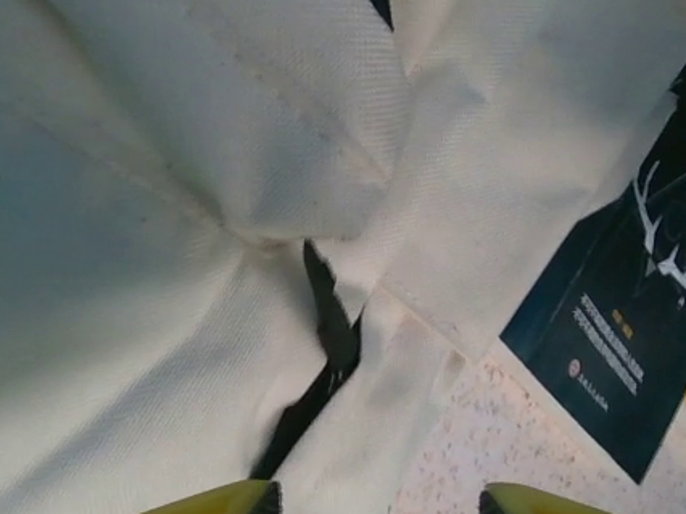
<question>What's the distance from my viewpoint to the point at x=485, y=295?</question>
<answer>The camera is 17.2 centimeters from the point at x=485, y=295.</answer>
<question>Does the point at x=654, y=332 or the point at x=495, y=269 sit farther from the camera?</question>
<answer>the point at x=654, y=332</answer>
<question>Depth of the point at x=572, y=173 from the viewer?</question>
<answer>Roughly 17.9 centimeters.</answer>
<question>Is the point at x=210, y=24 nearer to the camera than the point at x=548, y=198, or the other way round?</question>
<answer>The point at x=210, y=24 is closer to the camera.</answer>
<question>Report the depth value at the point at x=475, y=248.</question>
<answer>The point at x=475, y=248 sits about 16.9 centimeters away.</answer>
